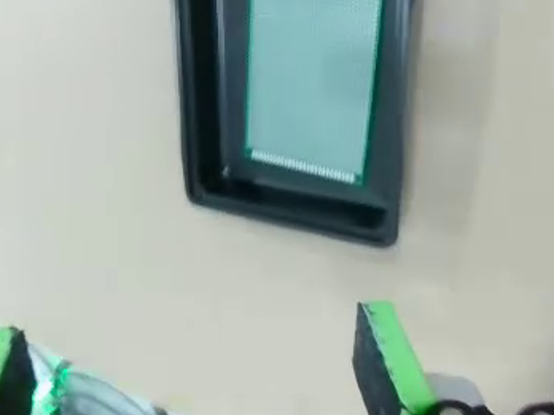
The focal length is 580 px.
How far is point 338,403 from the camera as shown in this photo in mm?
417

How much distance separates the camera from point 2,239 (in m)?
0.54

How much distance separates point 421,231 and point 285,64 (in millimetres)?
126

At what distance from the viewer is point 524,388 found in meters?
0.34

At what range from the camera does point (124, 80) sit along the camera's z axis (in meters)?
0.39

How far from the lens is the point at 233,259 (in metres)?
0.41

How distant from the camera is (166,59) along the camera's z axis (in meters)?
0.36

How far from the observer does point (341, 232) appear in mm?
327

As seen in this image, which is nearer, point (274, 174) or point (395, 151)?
point (395, 151)

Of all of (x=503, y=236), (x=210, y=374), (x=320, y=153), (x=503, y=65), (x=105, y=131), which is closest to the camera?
(x=503, y=65)

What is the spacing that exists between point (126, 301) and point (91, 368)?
124 mm

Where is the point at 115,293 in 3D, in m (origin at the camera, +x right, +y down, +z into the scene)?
(-0.140, 0.076, 0.486)

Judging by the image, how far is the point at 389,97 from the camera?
30.8cm

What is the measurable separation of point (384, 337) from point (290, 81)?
0.23 metres

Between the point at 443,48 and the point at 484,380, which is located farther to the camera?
the point at 484,380

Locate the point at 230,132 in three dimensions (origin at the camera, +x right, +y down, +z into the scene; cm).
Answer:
(-3.0, -4.7, 36.3)

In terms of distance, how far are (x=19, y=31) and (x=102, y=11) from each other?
3.74 inches

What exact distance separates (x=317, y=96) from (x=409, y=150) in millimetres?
61

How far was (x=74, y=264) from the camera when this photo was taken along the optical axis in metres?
0.50

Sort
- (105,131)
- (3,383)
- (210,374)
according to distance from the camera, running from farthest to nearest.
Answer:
1. (210,374)
2. (105,131)
3. (3,383)

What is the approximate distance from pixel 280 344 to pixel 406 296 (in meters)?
0.11

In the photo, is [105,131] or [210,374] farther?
[210,374]

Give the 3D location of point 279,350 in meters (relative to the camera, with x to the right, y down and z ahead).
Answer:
(0.003, 0.107, 0.423)
